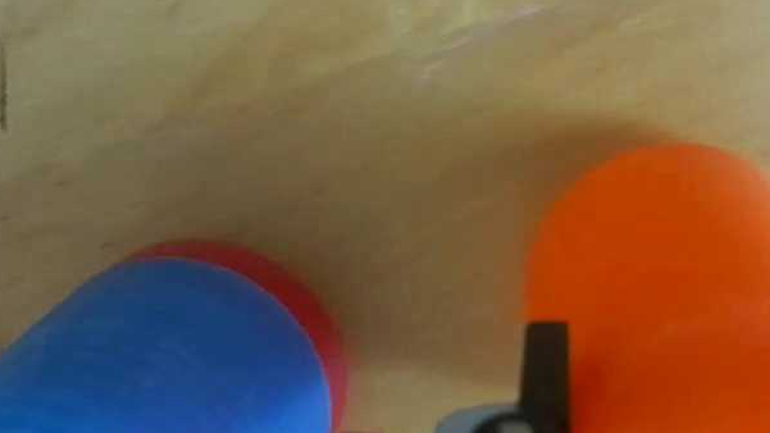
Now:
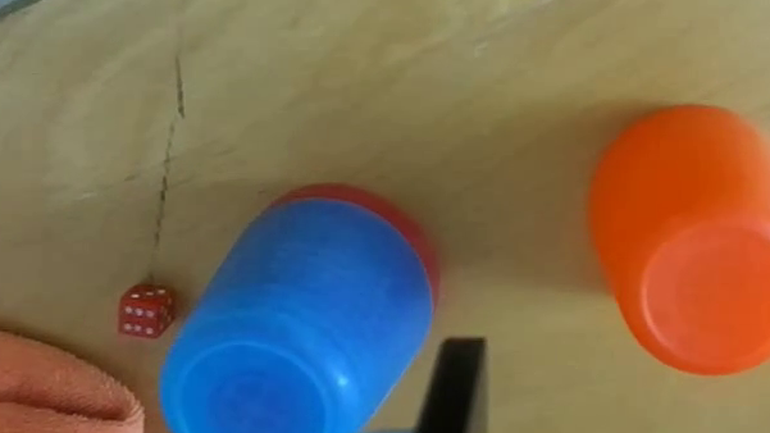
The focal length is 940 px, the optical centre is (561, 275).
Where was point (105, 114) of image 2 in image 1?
out of view
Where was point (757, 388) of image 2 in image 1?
out of view
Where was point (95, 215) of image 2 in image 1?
out of view
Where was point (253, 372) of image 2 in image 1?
out of view
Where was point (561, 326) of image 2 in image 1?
out of view
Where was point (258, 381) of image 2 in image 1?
out of view
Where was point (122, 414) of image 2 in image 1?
out of view
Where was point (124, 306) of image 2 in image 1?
out of view
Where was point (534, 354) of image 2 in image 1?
out of view
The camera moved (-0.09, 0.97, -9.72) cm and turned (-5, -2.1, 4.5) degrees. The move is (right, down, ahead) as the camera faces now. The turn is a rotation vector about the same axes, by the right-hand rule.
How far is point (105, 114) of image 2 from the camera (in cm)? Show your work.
Same point in image 1: out of view, so can't triangulate
Depth ≈ 34.3 cm
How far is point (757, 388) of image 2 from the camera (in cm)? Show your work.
Same point in image 1: out of view, so can't triangulate
Depth ≈ 37.7 cm
